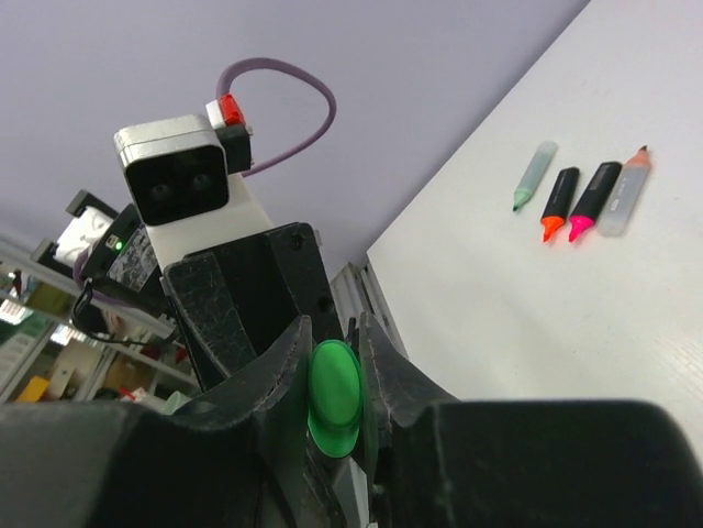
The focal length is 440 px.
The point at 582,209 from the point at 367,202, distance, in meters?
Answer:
0.405 m.
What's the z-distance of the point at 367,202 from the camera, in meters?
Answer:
0.784 m.
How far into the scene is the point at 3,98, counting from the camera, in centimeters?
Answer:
60.3 cm.
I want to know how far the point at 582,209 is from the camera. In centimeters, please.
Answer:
44.3 cm.
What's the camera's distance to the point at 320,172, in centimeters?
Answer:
74.2 cm.
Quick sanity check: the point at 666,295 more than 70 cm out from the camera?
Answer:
No.
